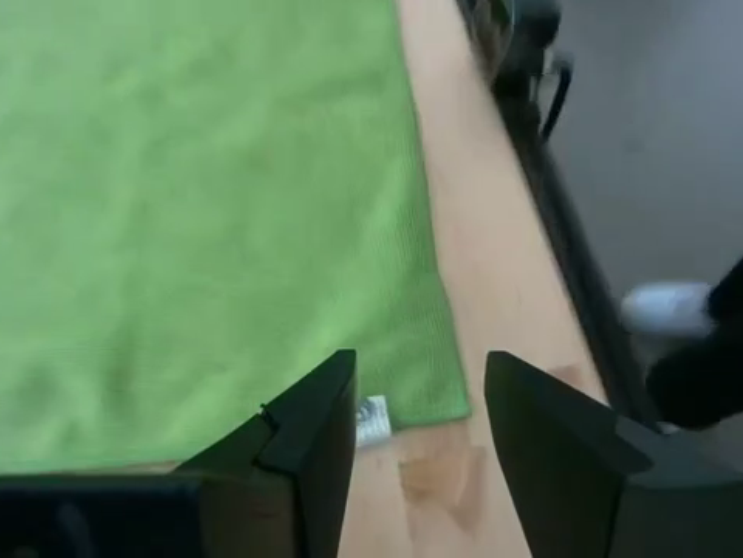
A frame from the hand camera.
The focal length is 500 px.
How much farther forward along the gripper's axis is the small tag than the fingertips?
8.6 cm along the approach axis.
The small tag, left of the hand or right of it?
Left.
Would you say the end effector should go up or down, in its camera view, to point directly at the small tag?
The answer is down.
